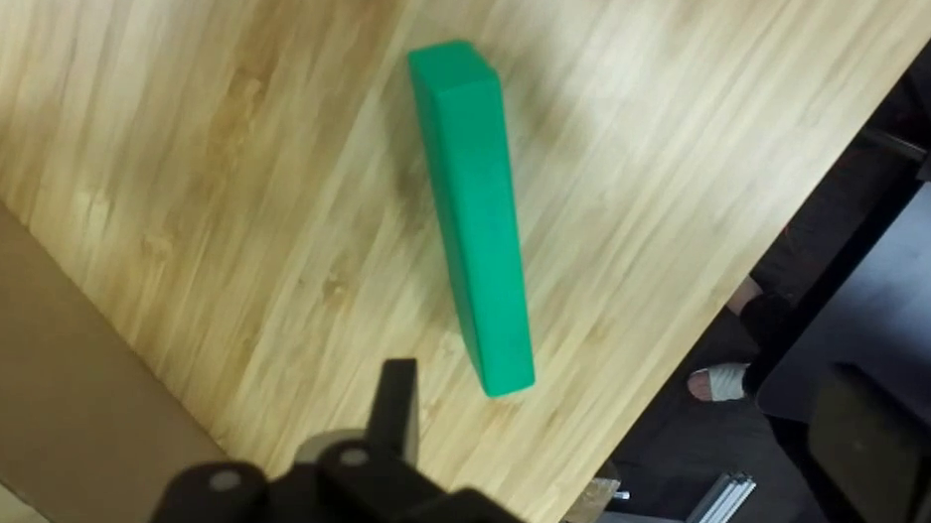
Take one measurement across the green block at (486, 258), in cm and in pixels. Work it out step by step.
Physical span ≈ 9.1 cm
Opposite edges: (448, 43), (510, 392)
Apparent span = √((510 - 448)² + (392 - 43)²) = 354 px
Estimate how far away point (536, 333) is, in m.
0.23
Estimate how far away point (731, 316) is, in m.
1.45
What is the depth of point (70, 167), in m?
0.16
